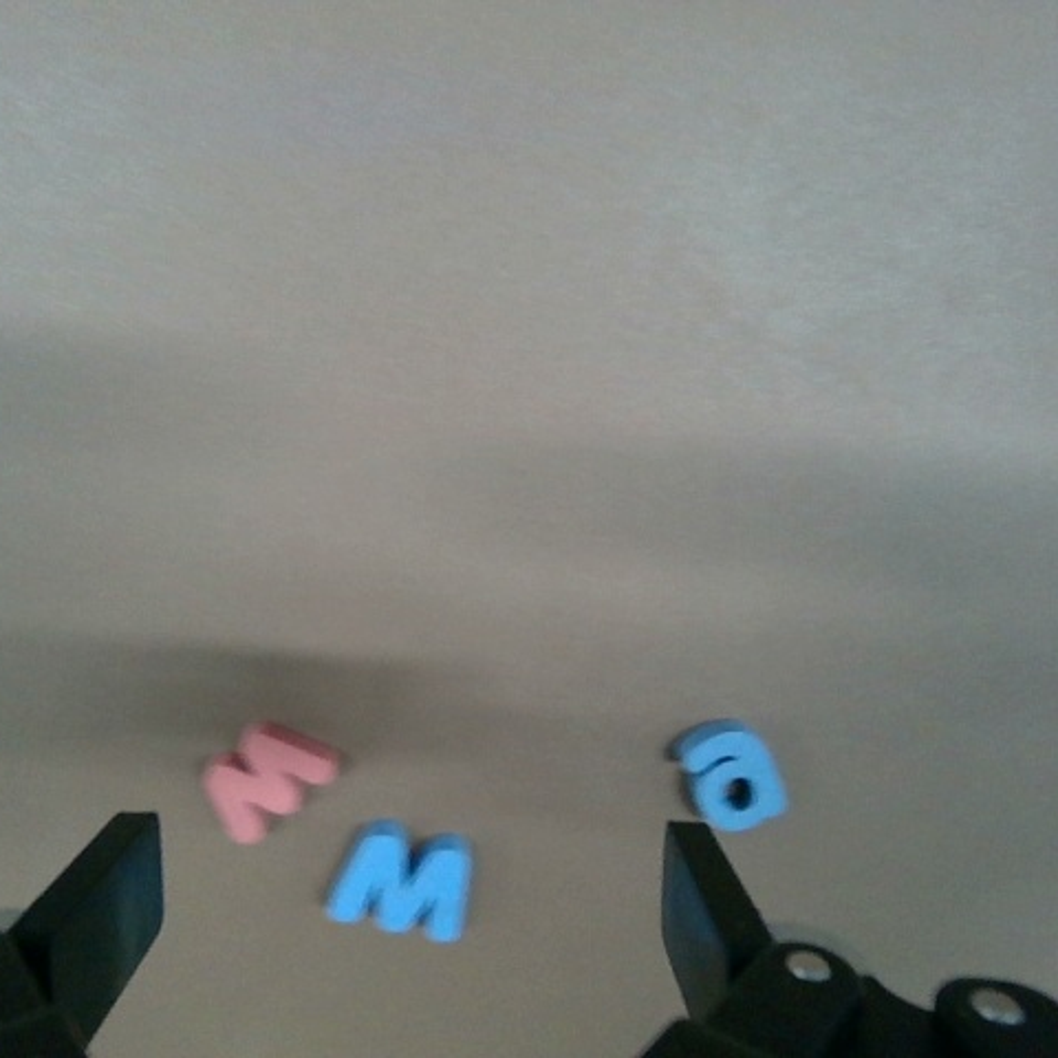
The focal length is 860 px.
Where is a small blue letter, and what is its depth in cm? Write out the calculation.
Pixel: (408, 891)
Endpoints: (345, 867), (468, 892)
Size in pixels = √((468 - 345)² + (892 - 867)²) = 126 px
True size ≈ 3.7 cm
Depth = focal length · true size / size in pixels = 860 · 3.7 / 126 = 25.3 cm
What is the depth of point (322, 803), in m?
0.245
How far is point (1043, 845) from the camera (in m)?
0.267
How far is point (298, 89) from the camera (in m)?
0.198
